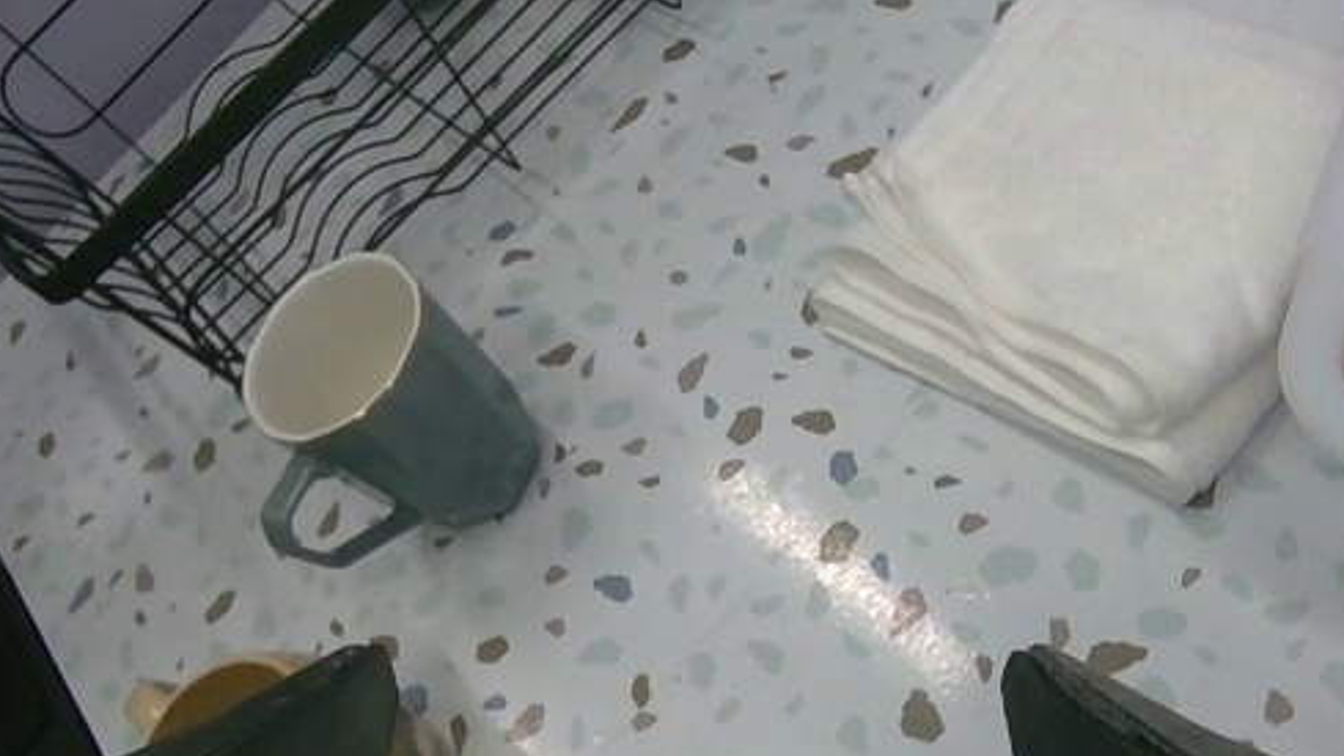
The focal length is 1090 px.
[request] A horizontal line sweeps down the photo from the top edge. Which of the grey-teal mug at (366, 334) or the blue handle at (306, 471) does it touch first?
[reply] the grey-teal mug
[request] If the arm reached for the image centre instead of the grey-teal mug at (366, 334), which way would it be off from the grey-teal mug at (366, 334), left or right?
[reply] right
